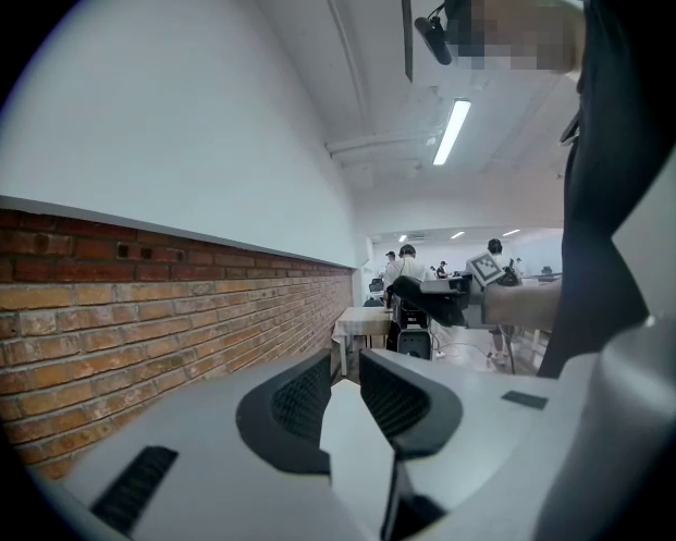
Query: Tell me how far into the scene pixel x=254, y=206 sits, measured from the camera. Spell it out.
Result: Sixty-three centimetres.
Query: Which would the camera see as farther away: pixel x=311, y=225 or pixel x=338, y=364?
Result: Pixel x=338, y=364.
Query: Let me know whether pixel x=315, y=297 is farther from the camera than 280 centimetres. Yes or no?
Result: No.
